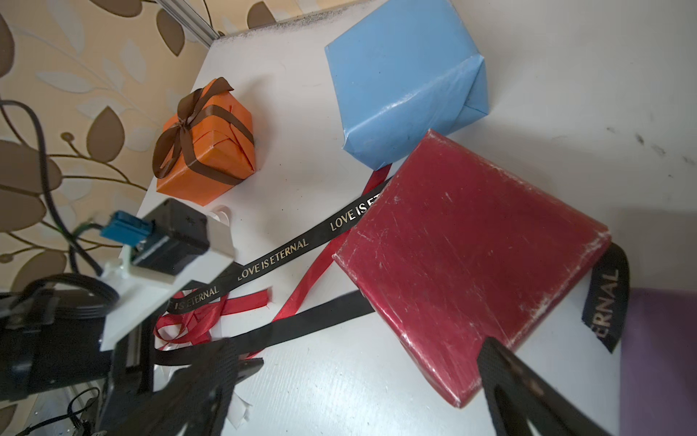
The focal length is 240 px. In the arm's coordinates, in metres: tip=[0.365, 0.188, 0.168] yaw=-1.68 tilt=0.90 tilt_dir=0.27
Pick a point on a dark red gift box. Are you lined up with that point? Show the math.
Dark red gift box: pixel (465, 253)
Going straight down, the gripper lands at: (408, 335)
Error right in the image ≈ 0.043 m
Error up in the image ≈ 0.048 m
Image right, in the arm's axes = (cos(yaw), sin(yaw)) = (cos(-1.68), sin(-1.68)) = (-0.109, -0.994)
Image up, in the arm's axes = (-sin(yaw), cos(yaw)) = (0.994, -0.109)
Move = error right · image right + error up · image up = 0.043 · (-0.109, -0.994) + 0.048 · (0.994, -0.109) = (0.043, -0.048) m
New position = tip + move = (0.365, 0.188) + (0.043, -0.048) = (0.408, 0.140) m
Distance to move = √(0.043² + (-0.048)²) = 0.064 m
Lined up (within 0.02 m)? 0.064 ≥ 0.02, so no
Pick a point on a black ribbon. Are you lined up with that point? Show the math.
Black ribbon: pixel (608, 293)
Going straight down, the gripper lands at: (408, 335)
Error right in the image ≈ 0.129 m
Error up in the image ≈ 0.026 m
Image right, in the arm's axes = (cos(yaw), sin(yaw)) = (cos(-1.68), sin(-1.68)) = (-0.109, -0.994)
Image up, in the arm's axes = (-sin(yaw), cos(yaw)) = (0.994, -0.109)
Move = error right · image right + error up · image up = 0.129 · (-0.109, -0.994) + 0.026 · (0.994, -0.109) = (0.012, -0.131) m
New position = tip + move = (0.365, 0.188) + (0.012, -0.131) = (0.377, 0.057) m
Distance to move = √(0.012² + (-0.131)²) = 0.132 m
Lined up (within 0.02 m)? 0.132 ≥ 0.02, so no
